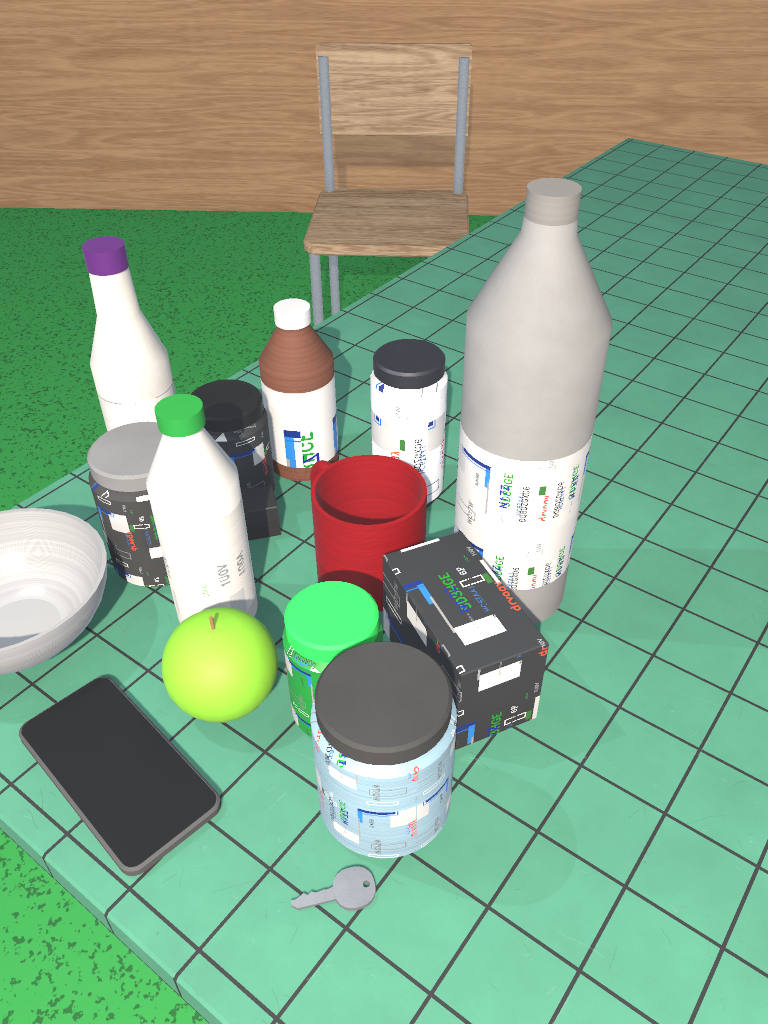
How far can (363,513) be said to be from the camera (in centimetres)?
69.6

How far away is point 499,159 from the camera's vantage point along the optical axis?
3.44 m

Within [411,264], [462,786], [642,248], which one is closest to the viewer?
[462,786]

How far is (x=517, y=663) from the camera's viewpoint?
0.53 metres

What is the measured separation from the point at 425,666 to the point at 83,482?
43.9cm

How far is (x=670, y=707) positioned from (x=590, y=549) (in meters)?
0.16

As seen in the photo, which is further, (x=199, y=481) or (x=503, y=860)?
(x=199, y=481)

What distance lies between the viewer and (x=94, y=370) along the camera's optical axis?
660mm

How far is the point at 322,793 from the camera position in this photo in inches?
19.32

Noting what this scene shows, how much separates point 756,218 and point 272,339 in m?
0.87

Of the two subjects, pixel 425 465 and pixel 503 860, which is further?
pixel 425 465

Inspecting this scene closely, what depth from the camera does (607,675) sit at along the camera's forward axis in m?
0.60

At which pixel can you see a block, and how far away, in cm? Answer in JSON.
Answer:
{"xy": [260, 512], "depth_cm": 69.9}

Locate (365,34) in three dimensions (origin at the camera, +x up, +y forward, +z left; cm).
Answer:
(177.4, 318.0, 6.9)

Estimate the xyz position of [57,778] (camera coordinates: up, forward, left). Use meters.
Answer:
(-0.167, 0.536, 0.204)

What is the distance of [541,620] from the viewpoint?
2.110 ft

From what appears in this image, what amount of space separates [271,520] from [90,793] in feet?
0.85

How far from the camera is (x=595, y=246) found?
3.825 ft
